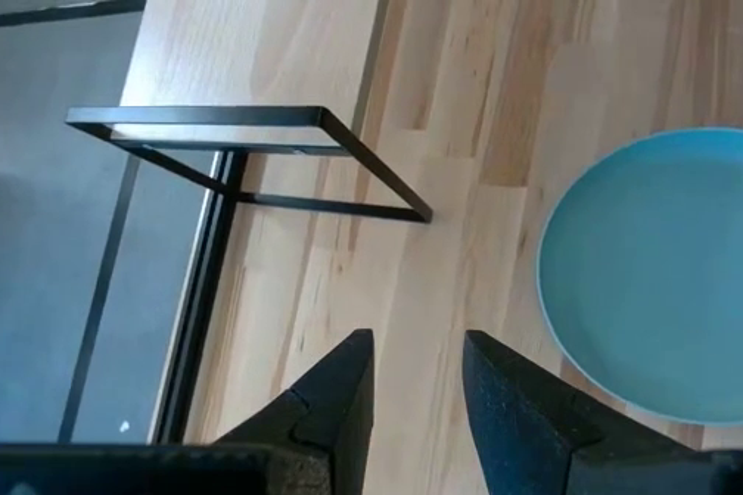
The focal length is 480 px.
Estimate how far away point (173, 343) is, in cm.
45.8
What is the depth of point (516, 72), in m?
0.385
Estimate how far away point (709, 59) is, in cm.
33.0
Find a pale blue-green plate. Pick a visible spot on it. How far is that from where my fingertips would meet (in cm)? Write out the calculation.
Where the fingertips would meet: at (425, 352), depth: about 11.0 cm
Pale blue-green plate: at (693, 273), depth: about 31.0 cm
Forward = object depth - fingertip depth = 31.0 - 11.0 = 20.0 cm
Right of the fingertips: about 19.5 cm
Down from the fingertips: about -1.6 cm
Distance = sqrt(forward^2 + right^2 + down^2) = sqrt(20.0^2 + 19.5^2 + (-1.6)^2) = 28.0 cm
